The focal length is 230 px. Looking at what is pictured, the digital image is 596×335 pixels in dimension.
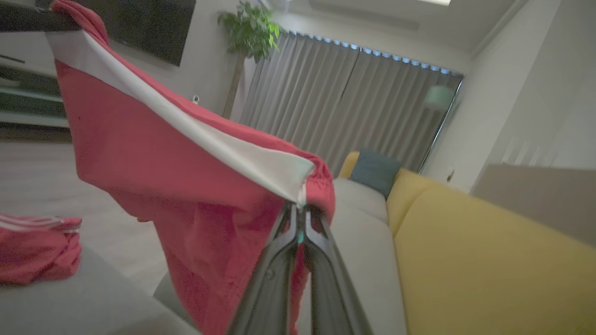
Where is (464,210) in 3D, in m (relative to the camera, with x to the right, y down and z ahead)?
(0.514, 0.075, 0.699)

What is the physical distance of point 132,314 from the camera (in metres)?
0.317

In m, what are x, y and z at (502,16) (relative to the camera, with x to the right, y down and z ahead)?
(2.003, -1.677, 2.117)

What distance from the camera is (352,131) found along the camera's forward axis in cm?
348.8

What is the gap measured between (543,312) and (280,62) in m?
4.143

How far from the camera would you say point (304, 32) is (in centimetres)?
354.1

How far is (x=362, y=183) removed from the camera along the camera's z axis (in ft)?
8.204

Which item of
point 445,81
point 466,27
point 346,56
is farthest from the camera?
point 346,56

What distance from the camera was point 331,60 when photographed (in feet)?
11.456

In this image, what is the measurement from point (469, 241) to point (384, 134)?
306.1cm

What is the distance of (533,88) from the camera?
4.089ft

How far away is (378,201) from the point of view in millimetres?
1958

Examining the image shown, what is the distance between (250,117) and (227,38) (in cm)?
123.8

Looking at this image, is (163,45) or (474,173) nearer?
(474,173)

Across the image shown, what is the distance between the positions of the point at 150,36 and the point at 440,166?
10.204 feet

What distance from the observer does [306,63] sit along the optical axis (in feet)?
11.835

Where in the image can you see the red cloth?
(186, 186)

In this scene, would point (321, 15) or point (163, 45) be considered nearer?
point (163, 45)
